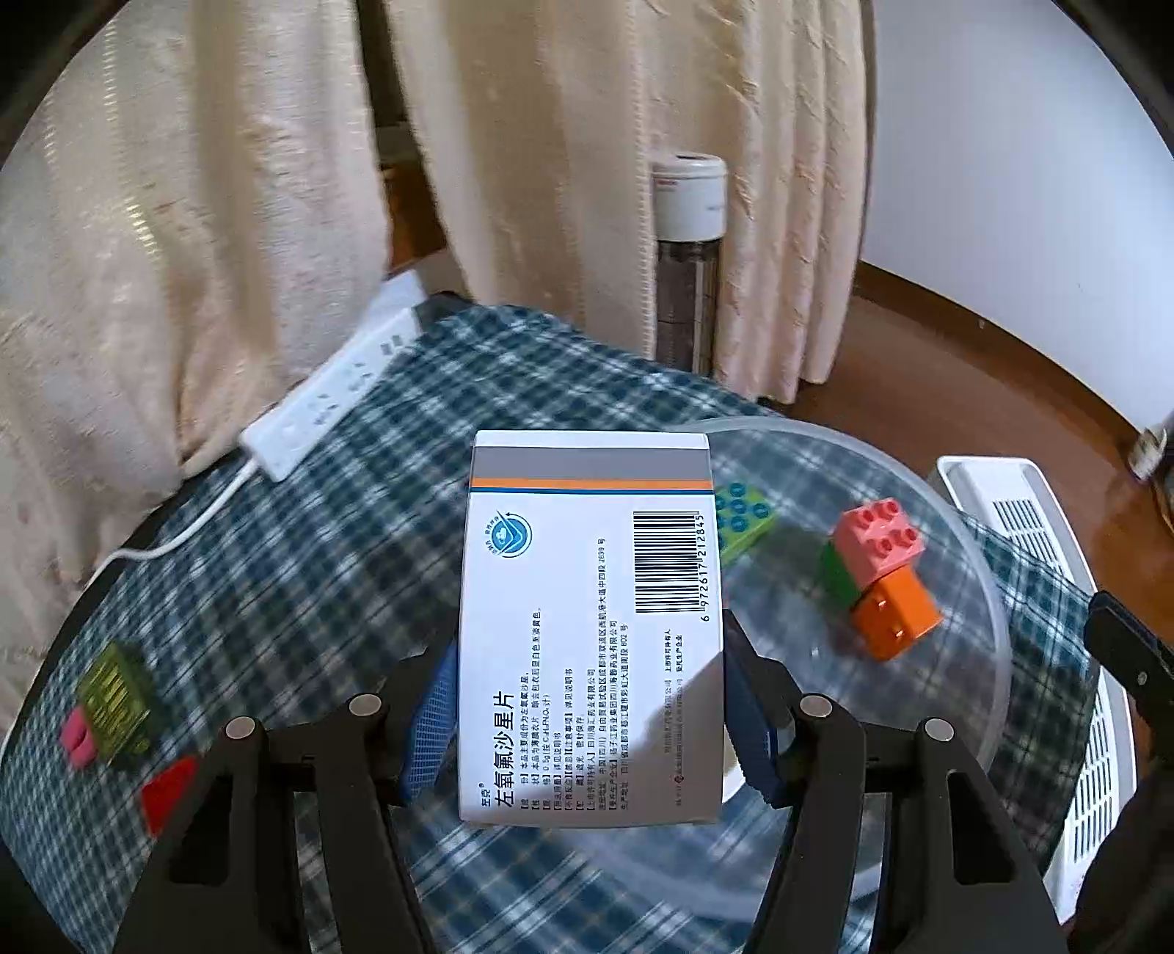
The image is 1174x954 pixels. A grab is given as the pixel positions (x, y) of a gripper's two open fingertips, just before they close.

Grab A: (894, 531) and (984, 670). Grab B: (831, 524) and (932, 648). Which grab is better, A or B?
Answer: B

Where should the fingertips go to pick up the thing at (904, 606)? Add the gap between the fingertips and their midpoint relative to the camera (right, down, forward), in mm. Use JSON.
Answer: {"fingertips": [[836, 611], [919, 568]], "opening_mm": 57, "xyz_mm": [137, 43, 177]}

